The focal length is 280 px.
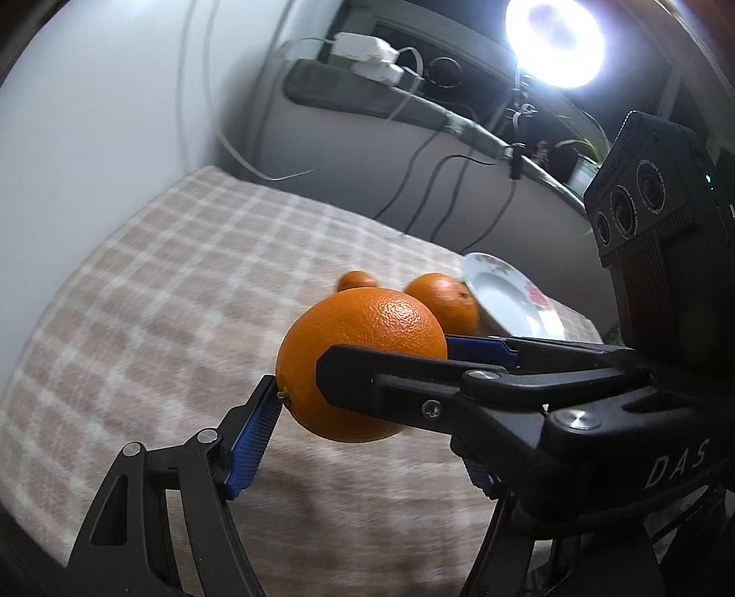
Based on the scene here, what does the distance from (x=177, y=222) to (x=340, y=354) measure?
0.273 m

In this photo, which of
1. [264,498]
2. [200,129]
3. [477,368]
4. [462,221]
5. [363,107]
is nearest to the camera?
[477,368]

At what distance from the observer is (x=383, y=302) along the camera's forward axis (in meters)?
0.101

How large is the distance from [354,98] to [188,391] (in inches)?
18.91

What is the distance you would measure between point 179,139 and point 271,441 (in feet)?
1.163

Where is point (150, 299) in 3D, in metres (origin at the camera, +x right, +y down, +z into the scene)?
(-0.165, -0.005, 0.175)

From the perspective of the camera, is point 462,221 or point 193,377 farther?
point 462,221

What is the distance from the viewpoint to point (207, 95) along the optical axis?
25.6 centimetres

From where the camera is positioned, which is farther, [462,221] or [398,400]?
[462,221]

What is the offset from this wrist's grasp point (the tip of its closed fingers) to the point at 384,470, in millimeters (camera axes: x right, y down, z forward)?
(14, 70, 27)

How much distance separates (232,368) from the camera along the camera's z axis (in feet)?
0.556

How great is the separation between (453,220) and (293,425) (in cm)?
50.2

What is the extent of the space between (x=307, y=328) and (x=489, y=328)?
253mm

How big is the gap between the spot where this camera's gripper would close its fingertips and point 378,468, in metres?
0.074

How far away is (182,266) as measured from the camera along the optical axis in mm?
210

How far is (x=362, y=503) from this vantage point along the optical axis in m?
0.138

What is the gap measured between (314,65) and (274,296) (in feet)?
1.382

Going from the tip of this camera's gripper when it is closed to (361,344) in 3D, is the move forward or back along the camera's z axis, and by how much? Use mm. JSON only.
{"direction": "back", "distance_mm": 39}

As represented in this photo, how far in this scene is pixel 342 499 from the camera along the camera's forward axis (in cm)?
13.6

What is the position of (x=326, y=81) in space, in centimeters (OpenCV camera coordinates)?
(-6.1, -38.3, 36.7)

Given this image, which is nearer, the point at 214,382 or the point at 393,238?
the point at 214,382

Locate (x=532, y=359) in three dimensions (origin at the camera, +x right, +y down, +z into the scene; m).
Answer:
(0.077, 0.025, 0.110)

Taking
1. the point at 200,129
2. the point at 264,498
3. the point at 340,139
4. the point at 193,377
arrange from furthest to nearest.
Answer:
the point at 340,139 > the point at 200,129 > the point at 193,377 > the point at 264,498

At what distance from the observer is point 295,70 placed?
1.142 ft

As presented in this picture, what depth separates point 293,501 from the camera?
126 mm

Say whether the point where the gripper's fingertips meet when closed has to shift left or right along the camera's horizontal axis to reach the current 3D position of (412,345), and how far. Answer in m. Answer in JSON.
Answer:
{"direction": "right", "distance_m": 0.017}

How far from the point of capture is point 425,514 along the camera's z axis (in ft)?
0.464
